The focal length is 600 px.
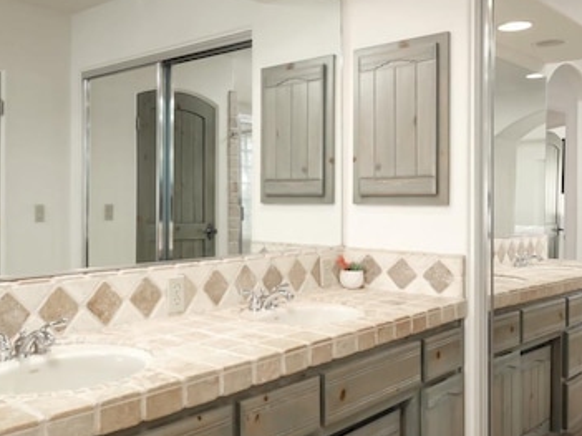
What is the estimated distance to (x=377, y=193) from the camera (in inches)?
109

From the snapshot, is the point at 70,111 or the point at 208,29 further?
the point at 208,29

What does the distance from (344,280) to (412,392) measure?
671 mm

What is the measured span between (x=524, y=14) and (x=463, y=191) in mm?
735

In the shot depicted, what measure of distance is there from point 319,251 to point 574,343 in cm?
106

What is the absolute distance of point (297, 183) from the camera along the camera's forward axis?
109 inches

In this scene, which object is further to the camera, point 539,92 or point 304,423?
point 539,92

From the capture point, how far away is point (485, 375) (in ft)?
8.44

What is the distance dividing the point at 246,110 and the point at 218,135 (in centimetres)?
20

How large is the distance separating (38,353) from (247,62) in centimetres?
146

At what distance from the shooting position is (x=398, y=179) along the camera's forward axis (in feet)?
8.84

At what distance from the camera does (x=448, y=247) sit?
2604 millimetres

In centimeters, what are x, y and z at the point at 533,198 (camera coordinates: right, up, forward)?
(94, 8, 251)

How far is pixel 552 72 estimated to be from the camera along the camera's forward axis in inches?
98.1

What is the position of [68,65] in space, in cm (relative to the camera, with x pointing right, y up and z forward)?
(-70, 48, 181)

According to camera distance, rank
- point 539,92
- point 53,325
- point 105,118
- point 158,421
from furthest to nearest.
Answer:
point 539,92 > point 105,118 > point 53,325 > point 158,421

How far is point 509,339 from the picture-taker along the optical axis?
2.63m

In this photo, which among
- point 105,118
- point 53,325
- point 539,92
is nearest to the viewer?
point 53,325

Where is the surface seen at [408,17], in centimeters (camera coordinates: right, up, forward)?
(50, 87, 267)

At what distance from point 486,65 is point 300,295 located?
3.97 feet

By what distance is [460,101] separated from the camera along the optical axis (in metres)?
2.56

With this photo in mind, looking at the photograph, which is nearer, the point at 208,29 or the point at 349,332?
the point at 349,332

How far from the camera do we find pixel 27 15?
5.51 ft
